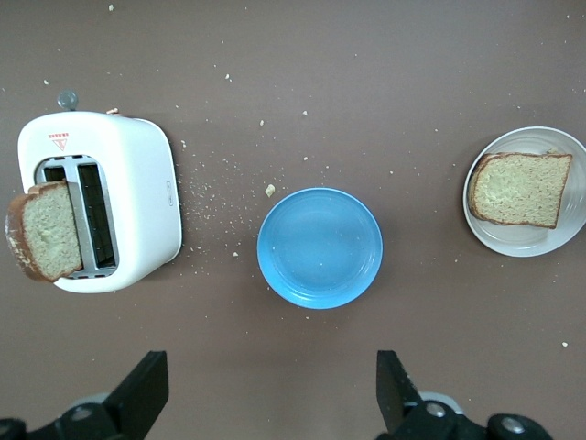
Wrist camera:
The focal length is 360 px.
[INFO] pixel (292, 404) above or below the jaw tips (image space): Below
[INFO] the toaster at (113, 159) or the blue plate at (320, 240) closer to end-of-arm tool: The toaster
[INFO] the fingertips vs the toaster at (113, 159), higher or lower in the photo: Lower
